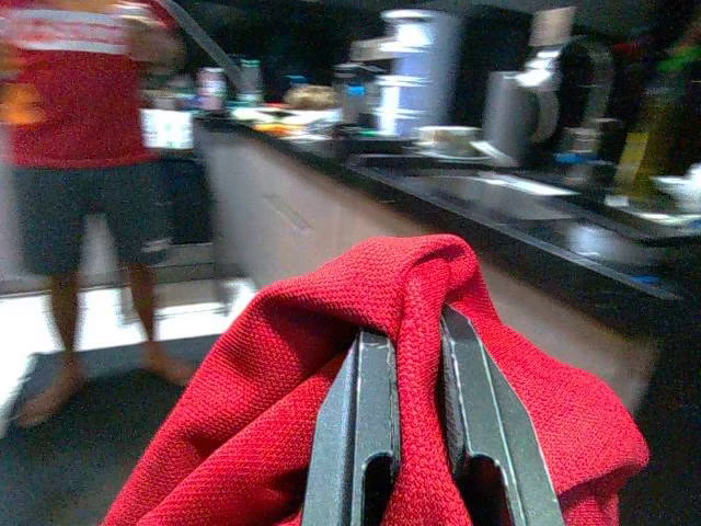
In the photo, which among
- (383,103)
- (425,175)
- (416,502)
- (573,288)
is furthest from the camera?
(383,103)

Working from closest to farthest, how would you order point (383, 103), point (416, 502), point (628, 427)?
point (416, 502)
point (628, 427)
point (383, 103)

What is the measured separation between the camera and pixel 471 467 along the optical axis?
0.222 ft

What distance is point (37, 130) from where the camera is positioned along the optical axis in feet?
3.344

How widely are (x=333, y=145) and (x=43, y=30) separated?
675 mm

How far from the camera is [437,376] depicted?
8.3cm

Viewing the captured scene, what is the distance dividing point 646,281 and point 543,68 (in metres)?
0.729

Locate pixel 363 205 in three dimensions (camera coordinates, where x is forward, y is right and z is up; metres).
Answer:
(0.951, 0.016, 0.123)

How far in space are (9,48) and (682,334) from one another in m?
1.304

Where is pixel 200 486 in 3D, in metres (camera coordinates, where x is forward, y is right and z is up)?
(0.091, -0.032, -0.046)

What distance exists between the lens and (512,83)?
1.032m

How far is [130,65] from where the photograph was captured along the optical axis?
1.064 metres

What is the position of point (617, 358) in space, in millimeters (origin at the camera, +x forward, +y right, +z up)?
(432, 255, -93)

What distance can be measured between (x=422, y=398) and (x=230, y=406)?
0.167 ft

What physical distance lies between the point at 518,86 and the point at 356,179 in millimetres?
447

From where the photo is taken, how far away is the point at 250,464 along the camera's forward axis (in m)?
0.089

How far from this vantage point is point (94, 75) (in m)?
1.019

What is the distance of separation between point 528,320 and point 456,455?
0.507 m

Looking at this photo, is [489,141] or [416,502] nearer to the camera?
[416,502]

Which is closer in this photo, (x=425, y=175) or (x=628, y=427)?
(x=628, y=427)

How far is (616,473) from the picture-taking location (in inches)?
3.75

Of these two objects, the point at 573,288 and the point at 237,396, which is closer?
the point at 237,396

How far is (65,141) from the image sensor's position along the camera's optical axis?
3.404 feet
